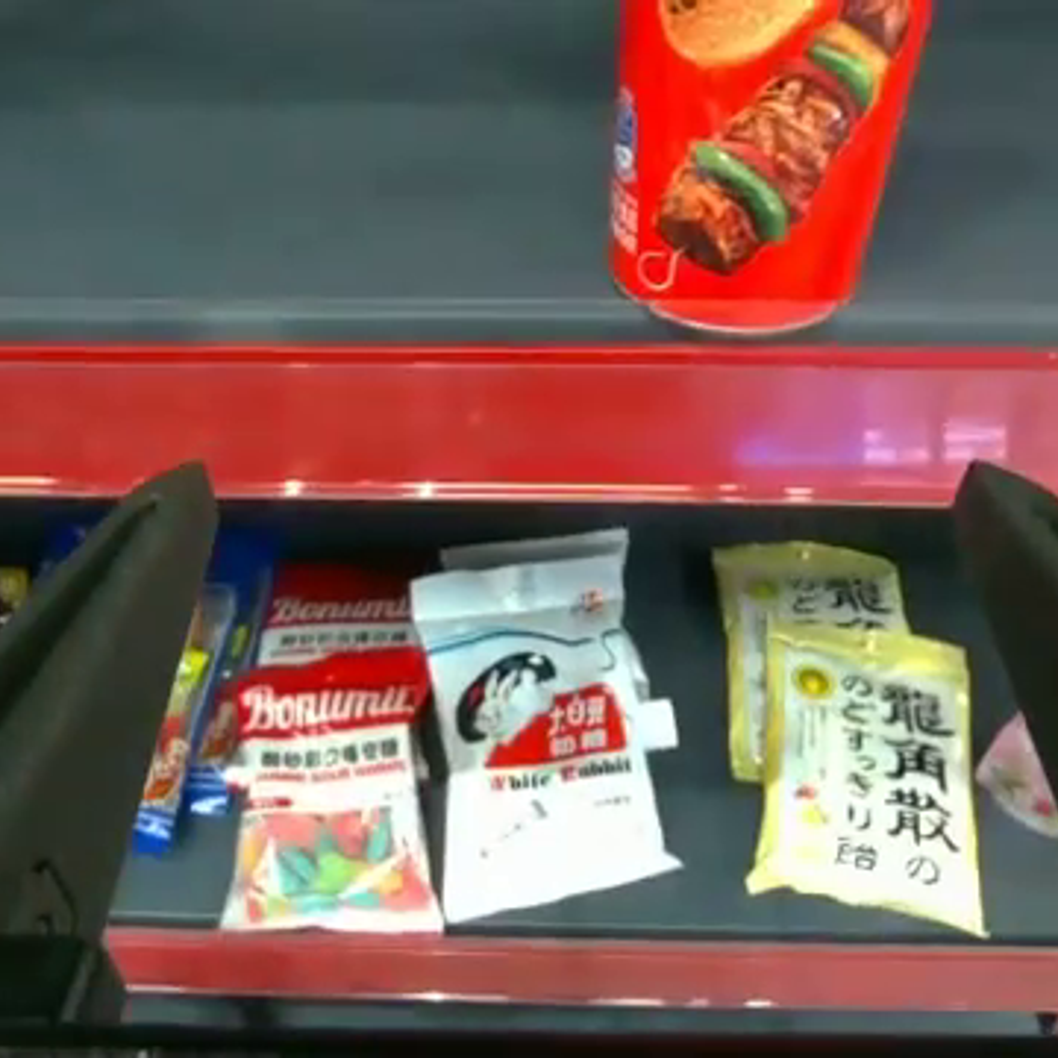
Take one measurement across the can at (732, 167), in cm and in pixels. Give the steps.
True span ≈ 6.0 cm
Edges: (615, 167), (886, 167)
Span in the image = 886 − 615 = 271 px
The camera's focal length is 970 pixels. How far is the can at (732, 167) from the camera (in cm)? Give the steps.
Distance from the camera = focal length × true span ÷ span in the image = 970 × 6.0 ÷ 271 = 21.5 cm
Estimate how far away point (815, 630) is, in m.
0.66
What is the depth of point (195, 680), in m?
0.63
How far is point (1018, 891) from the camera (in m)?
0.57
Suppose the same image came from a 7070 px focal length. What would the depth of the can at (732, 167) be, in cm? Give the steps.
Distance from the camera = focal length × true span ÷ span in the image = 7070 × 6.0 ÷ 271 = 156.5 cm
